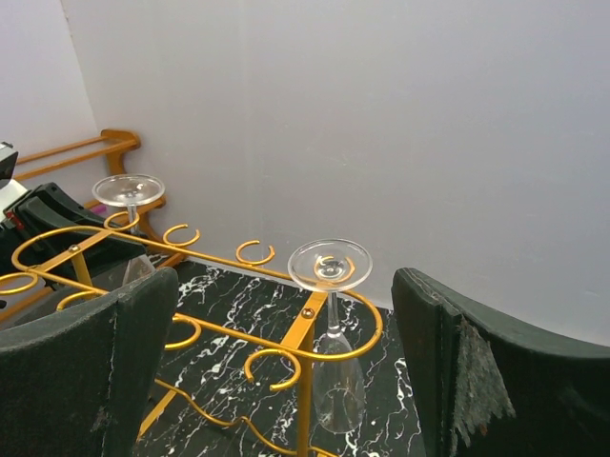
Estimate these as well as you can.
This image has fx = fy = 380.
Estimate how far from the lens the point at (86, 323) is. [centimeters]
The depth is 8.5 cm.

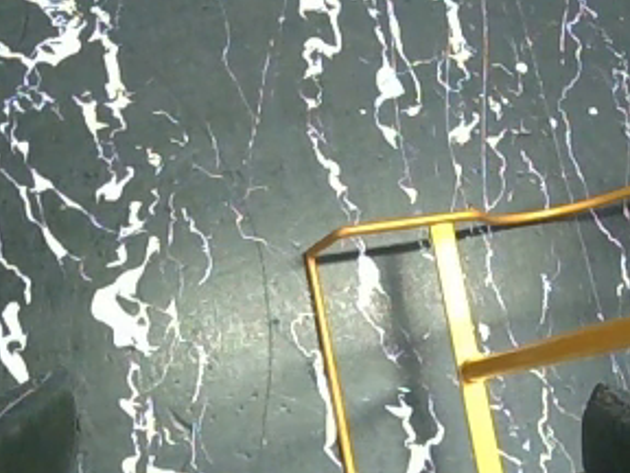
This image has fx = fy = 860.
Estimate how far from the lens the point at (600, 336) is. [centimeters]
The depth is 26.9 cm.

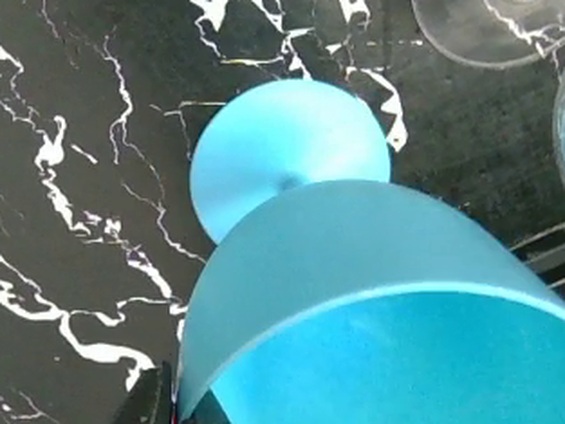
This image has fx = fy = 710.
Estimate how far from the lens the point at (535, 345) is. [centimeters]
The depth is 15.5 cm.

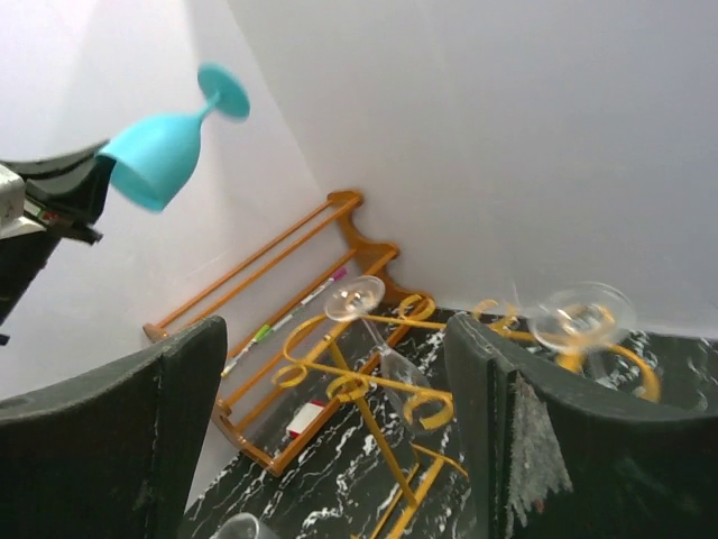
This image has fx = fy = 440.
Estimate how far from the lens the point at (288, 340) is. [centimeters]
The depth is 85.2 cm.

